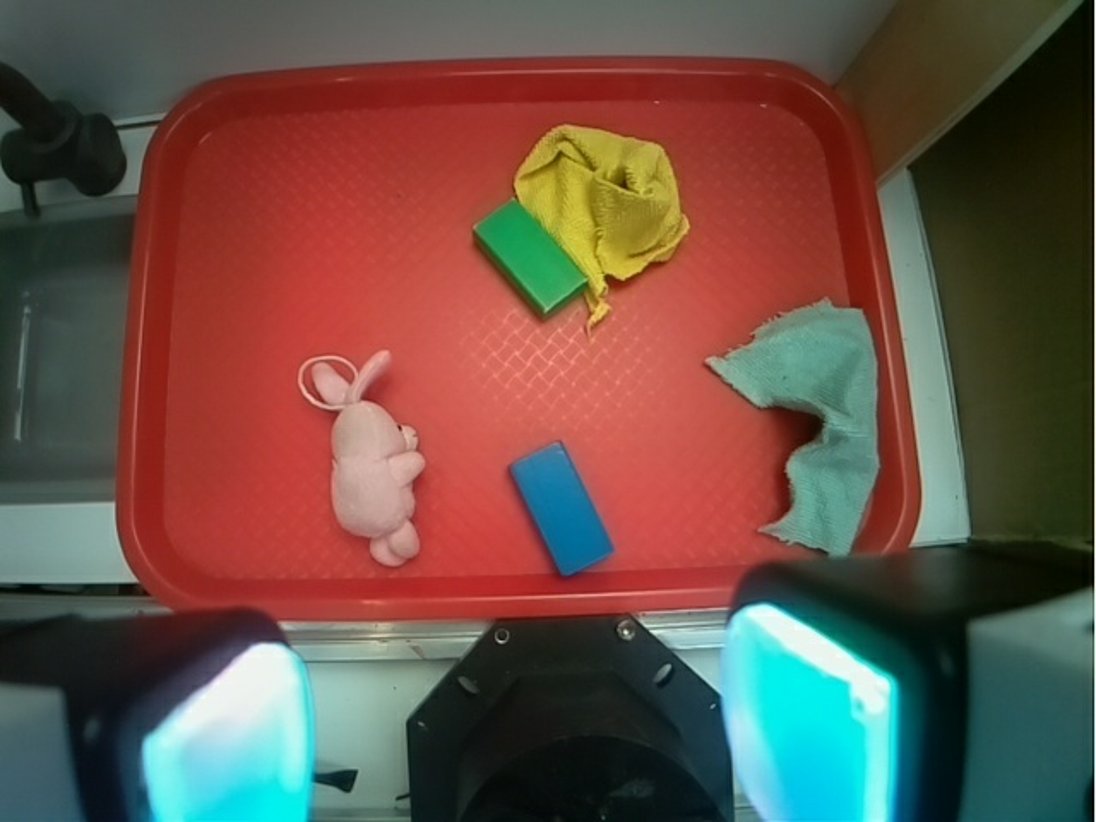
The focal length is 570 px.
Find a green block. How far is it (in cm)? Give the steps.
Position in the image: (531, 256)
Edge pixels: (490, 213), (567, 301)
Span in the image = sqrt((567 - 490)^2 + (301 - 213)^2) = 117 px
Physical span: about 6.1 cm
Distance from the camera = focal length * physical span / span in the image = 570 * 6.1 / 117 = 29.7 cm
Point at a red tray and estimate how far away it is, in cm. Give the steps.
Position in the image: (256, 189)
Edge pixels: (125, 348), (896, 332)
Span in the image = sqrt((896 - 125)^2 + (348 - 332)^2) = 771 px
Physical span: about 40.7 cm
Distance from the camera = focal length * physical span / span in the image = 570 * 40.7 / 771 = 30.1 cm
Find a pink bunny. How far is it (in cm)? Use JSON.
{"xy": [370, 463], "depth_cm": 25.8}
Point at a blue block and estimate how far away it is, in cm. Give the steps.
Position in the image: (560, 507)
Edge pixels: (534, 453), (589, 567)
Span in the image = sqrt((589 - 534)^2 + (567 - 453)^2) = 127 px
Physical span: about 6.2 cm
Distance from the camera = focal length * physical span / span in the image = 570 * 6.2 / 127 = 27.8 cm
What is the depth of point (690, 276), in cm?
30.4
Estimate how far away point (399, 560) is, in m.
0.273
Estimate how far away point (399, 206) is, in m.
0.304
